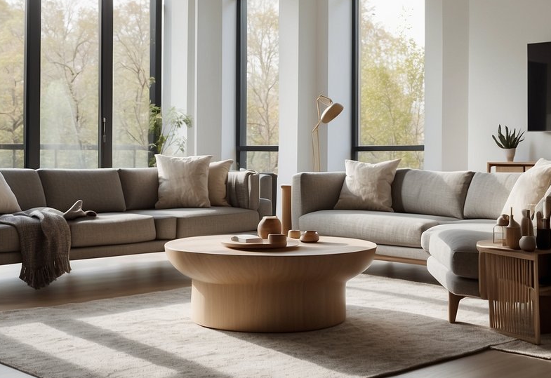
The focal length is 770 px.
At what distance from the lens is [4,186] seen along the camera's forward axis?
490 centimetres

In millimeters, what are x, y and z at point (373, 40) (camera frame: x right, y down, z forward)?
(1082, -1640, 8512)

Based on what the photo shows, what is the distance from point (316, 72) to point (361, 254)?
198 inches

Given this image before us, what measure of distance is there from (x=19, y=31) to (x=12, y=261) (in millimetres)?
3453

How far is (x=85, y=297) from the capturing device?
439 cm

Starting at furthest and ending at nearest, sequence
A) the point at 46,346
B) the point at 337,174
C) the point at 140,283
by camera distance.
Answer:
the point at 337,174 → the point at 140,283 → the point at 46,346

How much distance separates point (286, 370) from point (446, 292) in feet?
6.64

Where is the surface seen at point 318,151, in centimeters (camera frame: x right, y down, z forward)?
(42, -36, 757)

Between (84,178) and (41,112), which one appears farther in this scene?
(41,112)

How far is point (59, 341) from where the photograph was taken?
10.8 ft

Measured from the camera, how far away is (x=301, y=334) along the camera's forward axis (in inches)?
139

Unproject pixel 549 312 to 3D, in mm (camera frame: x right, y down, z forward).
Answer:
(1246, 559, 3596)

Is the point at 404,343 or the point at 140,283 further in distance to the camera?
the point at 140,283

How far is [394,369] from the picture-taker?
9.62ft

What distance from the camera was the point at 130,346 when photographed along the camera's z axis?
3.24 meters

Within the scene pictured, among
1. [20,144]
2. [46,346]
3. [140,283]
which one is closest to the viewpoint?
[46,346]

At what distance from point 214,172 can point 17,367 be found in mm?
3221

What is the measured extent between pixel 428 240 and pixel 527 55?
3.42 m

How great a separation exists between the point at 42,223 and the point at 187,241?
3.19 feet

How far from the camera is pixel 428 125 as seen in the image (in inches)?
303

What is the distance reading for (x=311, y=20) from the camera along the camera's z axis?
8.32 m

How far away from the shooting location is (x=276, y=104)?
8.76 m

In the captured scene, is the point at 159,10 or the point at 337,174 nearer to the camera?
the point at 337,174
